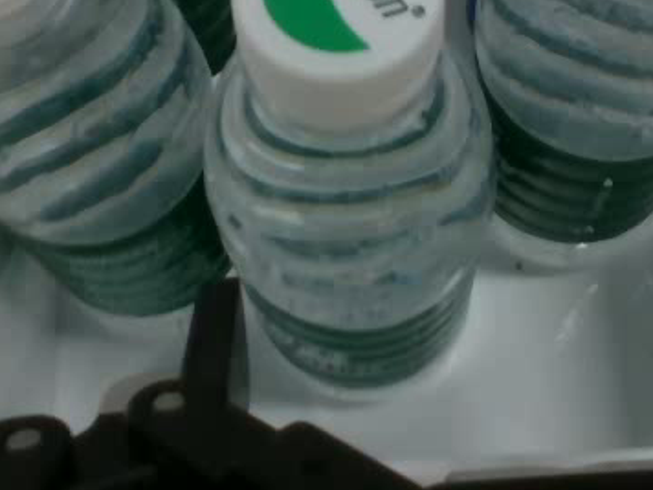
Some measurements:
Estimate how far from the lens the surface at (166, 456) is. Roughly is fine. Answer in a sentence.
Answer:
The scene depth at the surface at (166, 456) is 13 cm.
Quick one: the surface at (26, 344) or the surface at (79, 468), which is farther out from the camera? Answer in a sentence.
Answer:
Seen from the camera, of the surface at (79, 468) and the surface at (26, 344) the further one is the surface at (26, 344).
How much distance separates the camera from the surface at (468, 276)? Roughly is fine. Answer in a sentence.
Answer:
The surface at (468, 276) lies at roughly 25 cm from the camera.
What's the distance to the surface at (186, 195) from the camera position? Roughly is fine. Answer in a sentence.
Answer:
The surface at (186, 195) is at a depth of 25 cm.
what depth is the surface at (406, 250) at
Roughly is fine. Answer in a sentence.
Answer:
The z-distance from the camera to the surface at (406, 250) is 21 cm.
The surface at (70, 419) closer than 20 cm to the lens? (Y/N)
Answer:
N
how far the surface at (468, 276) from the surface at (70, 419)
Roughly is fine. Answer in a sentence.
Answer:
The surface at (468, 276) and the surface at (70, 419) are 14 cm apart.
